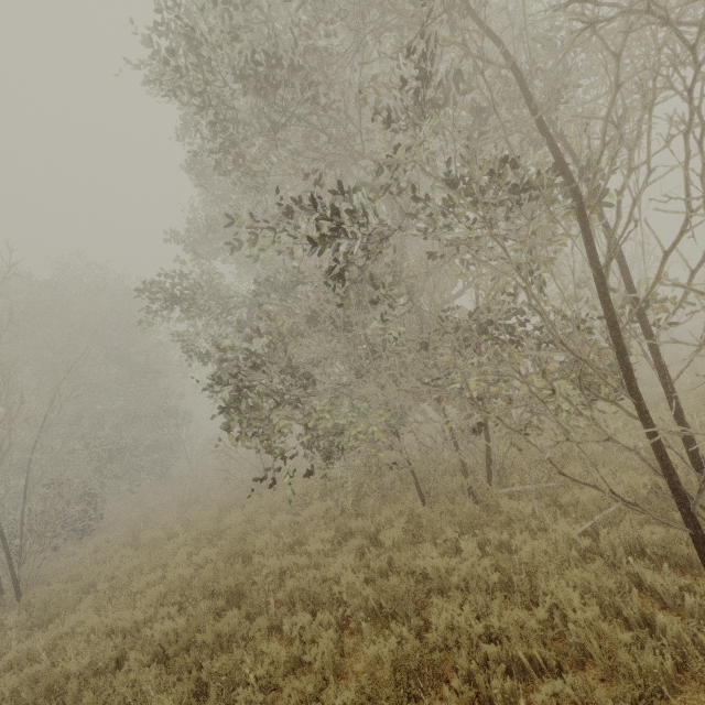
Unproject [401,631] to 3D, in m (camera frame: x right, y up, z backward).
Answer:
(0.62, -3.51, -4.43)

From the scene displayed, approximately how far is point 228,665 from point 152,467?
21288 millimetres

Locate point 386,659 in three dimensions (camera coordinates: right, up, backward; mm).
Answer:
(364, -3321, -3816)

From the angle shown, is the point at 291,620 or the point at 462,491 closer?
the point at 291,620

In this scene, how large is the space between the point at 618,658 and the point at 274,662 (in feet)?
12.7

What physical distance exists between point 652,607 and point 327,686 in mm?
3917

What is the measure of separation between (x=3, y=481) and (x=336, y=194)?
23856 mm

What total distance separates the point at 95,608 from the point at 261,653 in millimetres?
5208

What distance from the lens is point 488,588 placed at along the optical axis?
485cm

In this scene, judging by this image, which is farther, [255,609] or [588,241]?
[255,609]

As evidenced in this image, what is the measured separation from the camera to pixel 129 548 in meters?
11.0

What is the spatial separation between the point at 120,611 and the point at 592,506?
8.77 metres

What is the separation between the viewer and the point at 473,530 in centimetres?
636

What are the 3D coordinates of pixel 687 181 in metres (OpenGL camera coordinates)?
(3.11, 1.59, -3.27)

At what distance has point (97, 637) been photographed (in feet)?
21.7

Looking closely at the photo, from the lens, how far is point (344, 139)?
23.6 feet

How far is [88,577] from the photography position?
9312mm

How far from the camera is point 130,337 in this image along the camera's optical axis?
70.9ft

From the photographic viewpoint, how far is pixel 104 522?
57.2 feet

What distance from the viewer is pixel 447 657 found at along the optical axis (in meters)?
3.89

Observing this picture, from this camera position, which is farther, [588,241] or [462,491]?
[462,491]

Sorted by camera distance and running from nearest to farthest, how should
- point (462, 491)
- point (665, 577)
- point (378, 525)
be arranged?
point (665, 577) < point (378, 525) < point (462, 491)

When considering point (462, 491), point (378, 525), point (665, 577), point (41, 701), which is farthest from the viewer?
point (462, 491)
